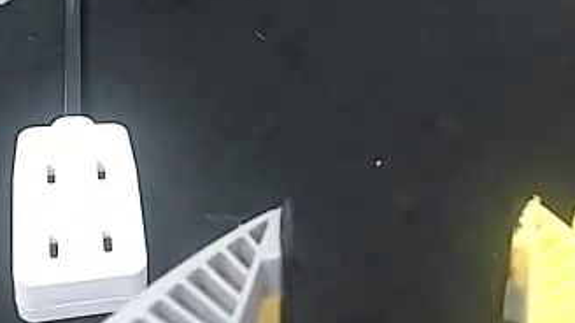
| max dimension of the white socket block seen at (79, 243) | 5.3 centimeters |
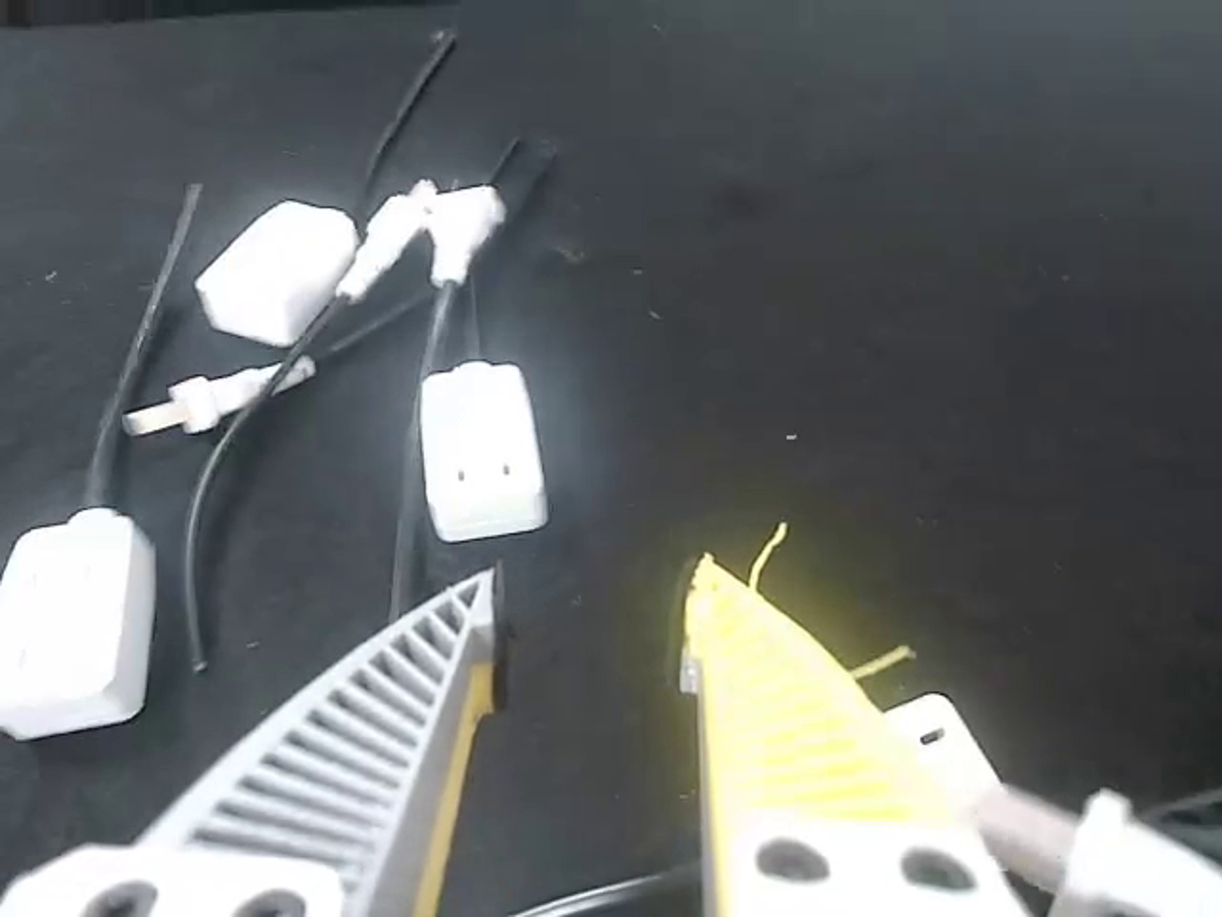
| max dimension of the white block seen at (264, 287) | 5.5 centimeters |
